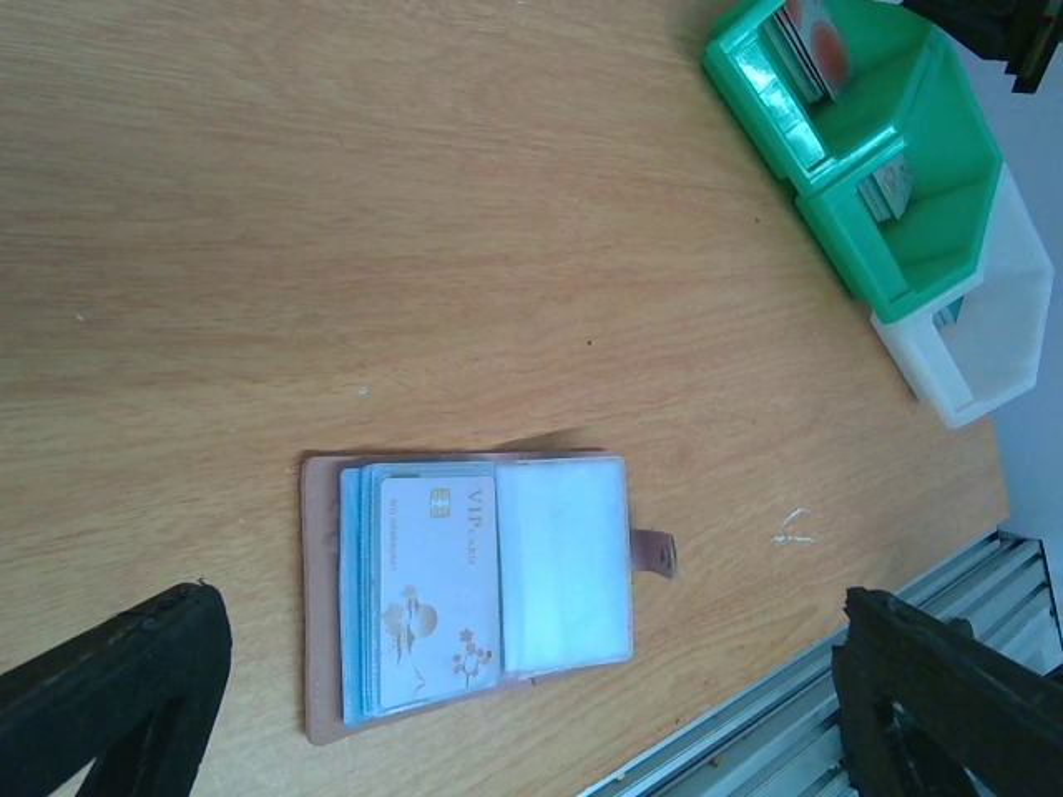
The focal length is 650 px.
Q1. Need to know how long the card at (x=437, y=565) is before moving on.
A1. Roughly 8.8 cm.

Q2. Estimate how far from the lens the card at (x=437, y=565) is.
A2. Roughly 26.1 cm.

